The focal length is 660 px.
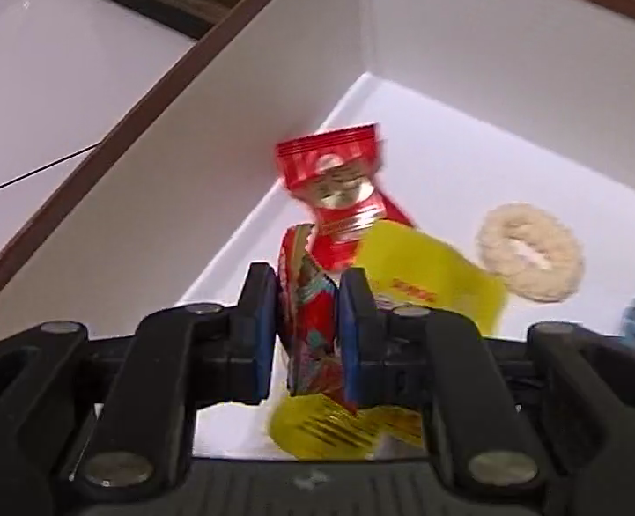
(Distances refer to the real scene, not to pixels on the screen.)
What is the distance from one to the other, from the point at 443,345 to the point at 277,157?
0.745ft

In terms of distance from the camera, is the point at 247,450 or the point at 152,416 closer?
the point at 152,416

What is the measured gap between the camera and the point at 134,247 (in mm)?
248

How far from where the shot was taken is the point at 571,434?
0.260 ft

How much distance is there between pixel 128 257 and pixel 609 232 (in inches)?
8.81

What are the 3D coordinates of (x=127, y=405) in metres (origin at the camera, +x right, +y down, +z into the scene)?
(-0.024, 0.020, 0.082)

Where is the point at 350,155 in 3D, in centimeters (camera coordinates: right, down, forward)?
(1.6, -4.9, 31.4)

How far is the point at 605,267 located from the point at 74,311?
0.774 feet

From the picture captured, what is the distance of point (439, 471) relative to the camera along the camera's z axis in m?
0.069

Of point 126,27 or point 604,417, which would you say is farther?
point 126,27

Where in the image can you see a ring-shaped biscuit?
(529,251)

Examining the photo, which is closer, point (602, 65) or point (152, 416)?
point (152, 416)

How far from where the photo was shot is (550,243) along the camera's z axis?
0.294 metres

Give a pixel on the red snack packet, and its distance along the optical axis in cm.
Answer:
(313,327), 14.4 cm

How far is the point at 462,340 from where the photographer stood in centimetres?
10.2

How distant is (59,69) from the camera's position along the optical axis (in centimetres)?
39.0

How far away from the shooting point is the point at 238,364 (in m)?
0.114

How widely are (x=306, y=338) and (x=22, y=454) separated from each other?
86mm

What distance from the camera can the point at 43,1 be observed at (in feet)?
1.393
